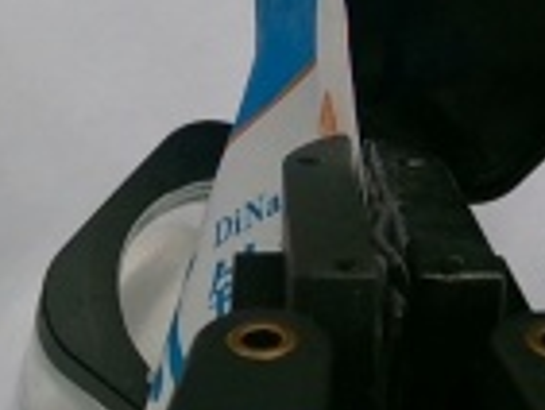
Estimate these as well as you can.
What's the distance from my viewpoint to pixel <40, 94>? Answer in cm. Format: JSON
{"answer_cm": 29.3}
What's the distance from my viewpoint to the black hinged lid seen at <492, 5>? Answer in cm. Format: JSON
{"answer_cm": 17.9}
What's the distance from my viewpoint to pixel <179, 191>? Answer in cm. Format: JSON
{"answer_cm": 19.9}
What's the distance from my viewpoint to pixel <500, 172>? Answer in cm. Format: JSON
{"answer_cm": 19.9}
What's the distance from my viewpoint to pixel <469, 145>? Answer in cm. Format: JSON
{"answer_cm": 19.9}
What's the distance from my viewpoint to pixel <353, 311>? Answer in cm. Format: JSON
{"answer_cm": 8.1}
